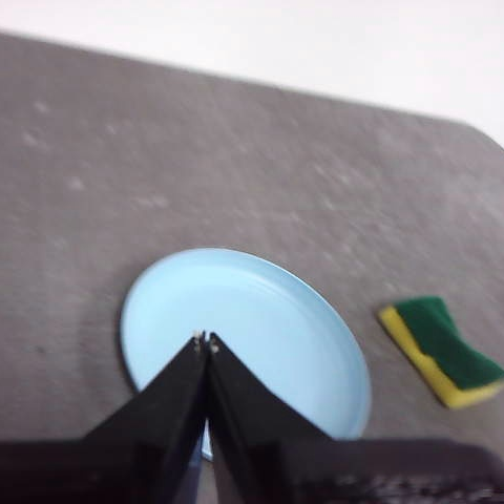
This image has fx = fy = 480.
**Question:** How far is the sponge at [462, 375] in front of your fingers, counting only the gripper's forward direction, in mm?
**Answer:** About 250 mm

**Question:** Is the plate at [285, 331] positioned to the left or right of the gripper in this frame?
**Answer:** Right

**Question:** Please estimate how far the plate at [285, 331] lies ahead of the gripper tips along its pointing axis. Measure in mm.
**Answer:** About 255 mm

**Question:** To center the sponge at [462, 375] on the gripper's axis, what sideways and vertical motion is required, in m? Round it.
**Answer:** Right 0.23 m; down 0.18 m

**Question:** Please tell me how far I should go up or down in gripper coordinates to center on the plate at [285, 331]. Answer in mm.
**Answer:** Down 141 mm

